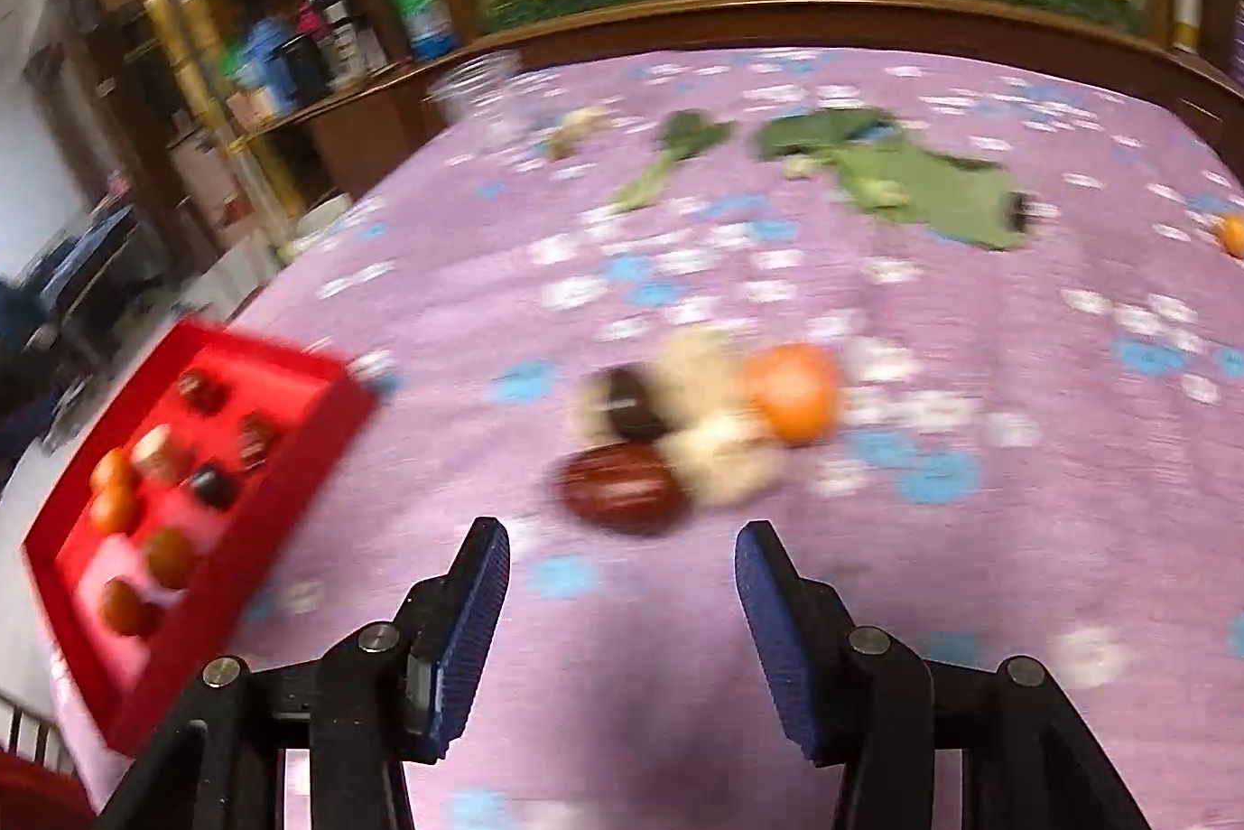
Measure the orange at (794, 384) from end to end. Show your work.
True span ≈ 3.5 cm
Opposite edges: (779, 346), (816, 439)
Span in pixels = √((816 − 779)² + (439 − 346)²) = 100 px
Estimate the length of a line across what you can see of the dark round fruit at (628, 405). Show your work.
True span ≈ 2.9 cm
Opposite edges: (610, 369), (647, 443)
Span in pixels = √((647 − 610)² + (443 − 369)²) = 83 px
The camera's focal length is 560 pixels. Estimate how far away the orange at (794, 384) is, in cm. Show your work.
Distance from the camera = focal length × true span ÷ span in pixels = 560 × 3.5 ÷ 100 = 19.6 cm
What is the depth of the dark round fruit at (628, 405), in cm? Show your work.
Distance from the camera = focal length × true span ÷ span in pixels = 560 × 2.9 ÷ 83 = 19.6 cm
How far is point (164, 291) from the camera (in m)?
2.886
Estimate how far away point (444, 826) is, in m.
0.127
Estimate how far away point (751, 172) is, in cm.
34.5
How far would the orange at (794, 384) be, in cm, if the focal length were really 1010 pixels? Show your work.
Distance from the camera = focal length × true span ÷ span in pixels = 1010 × 3.5 ÷ 100 = 35.4 cm
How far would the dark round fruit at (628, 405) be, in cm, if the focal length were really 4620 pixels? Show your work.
Distance from the camera = focal length × true span ÷ span in pixels = 4620 × 2.9 ÷ 83 = 161.4 cm
